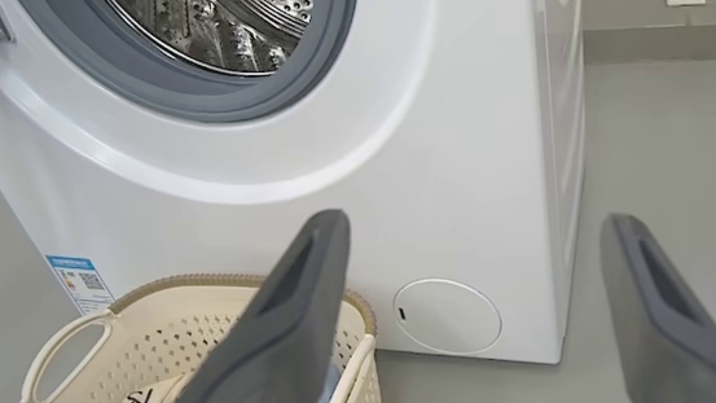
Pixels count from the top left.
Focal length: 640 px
- Estimate the distance between the camera and the point at (519, 217). Give it in cm. No need to be exact. Use a full sentence.
- The point at (519, 217) is at a depth of 52cm.
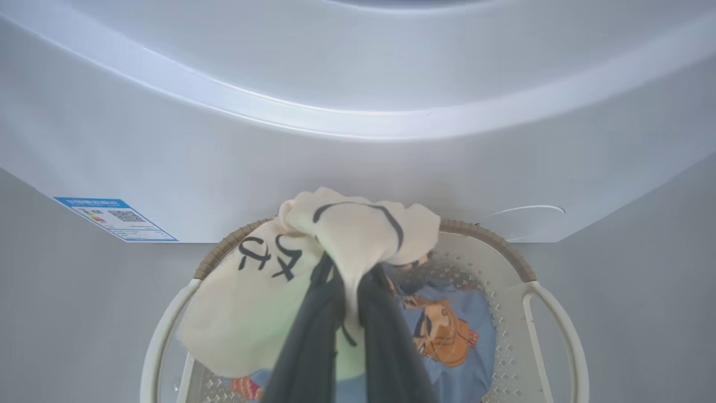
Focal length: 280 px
- Estimate the distance between the camera and the point at (342, 18). Give it in cm. No need to be exact. Use a full sentence.
- The point at (342, 18) is at a depth of 13cm.
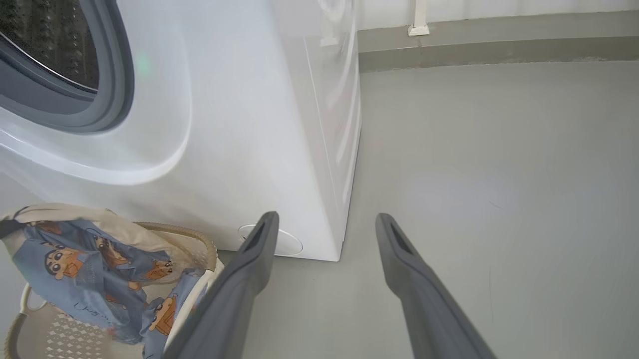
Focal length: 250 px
- Estimate the distance between the camera and the point at (250, 34). Give it in cm. No need to be exact. Use a full sentence.
- The point at (250, 34) is at a depth of 16cm.
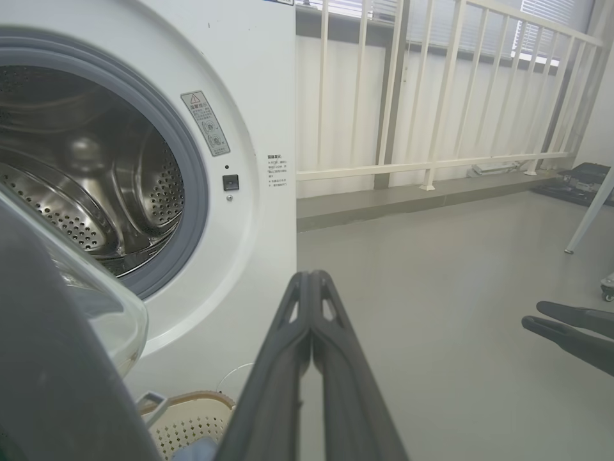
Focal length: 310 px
- Estimate the distance between the camera and the point at (407, 127). Give it in cm. No need to be exact. Use a full sentence.
- The point at (407, 127) is at a depth of 150cm.
